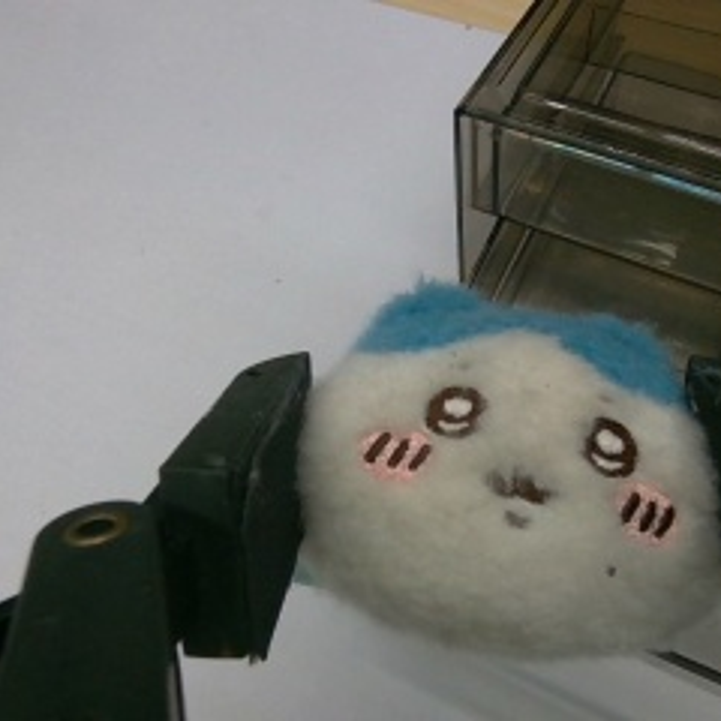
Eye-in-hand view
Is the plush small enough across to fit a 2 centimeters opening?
nope
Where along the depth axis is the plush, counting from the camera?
It's roughly 7.2 centimeters from the lens.
